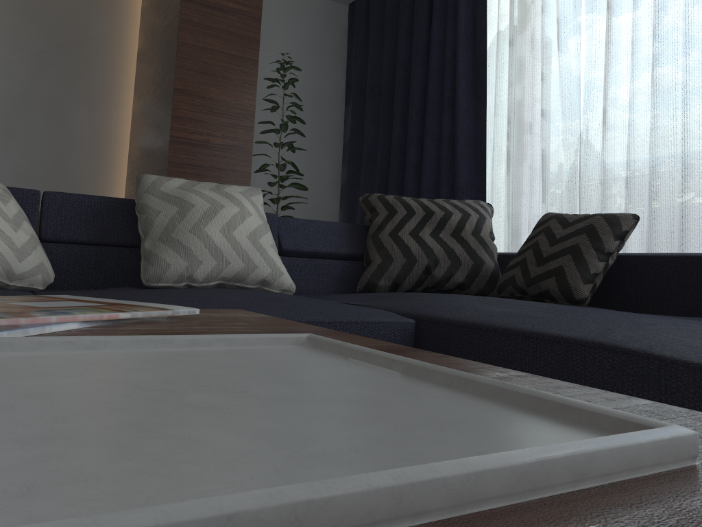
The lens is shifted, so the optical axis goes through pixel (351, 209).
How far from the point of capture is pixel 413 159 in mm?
3985

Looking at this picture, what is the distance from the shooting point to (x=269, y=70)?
4561 mm

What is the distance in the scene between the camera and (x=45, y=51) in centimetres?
388

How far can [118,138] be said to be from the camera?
4.08 metres

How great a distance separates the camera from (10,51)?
377 cm

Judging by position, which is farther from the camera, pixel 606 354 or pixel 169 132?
pixel 169 132

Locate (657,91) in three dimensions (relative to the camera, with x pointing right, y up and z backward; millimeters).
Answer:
(1327, 510, -2626)

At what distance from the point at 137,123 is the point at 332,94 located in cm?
161

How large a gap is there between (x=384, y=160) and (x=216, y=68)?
1487 millimetres

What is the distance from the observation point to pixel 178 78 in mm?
3138

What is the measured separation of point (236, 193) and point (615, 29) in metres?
1.96

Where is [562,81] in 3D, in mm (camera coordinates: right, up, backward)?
(1083, 655, -3102)

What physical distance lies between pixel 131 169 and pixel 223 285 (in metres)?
2.24

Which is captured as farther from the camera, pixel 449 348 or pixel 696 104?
pixel 696 104

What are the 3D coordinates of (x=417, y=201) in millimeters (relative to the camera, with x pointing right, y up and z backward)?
(280, 34, -2535)

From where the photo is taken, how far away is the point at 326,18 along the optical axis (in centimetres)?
485

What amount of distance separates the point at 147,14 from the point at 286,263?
2.40 meters

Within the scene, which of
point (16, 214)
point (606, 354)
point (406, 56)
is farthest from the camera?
point (406, 56)

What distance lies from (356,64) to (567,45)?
1.95m

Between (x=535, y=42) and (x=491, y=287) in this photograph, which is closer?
(x=491, y=287)

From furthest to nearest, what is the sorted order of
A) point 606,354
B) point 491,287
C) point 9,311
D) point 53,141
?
point 53,141, point 491,287, point 606,354, point 9,311

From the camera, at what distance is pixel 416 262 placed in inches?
91.9

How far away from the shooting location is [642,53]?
9.07ft
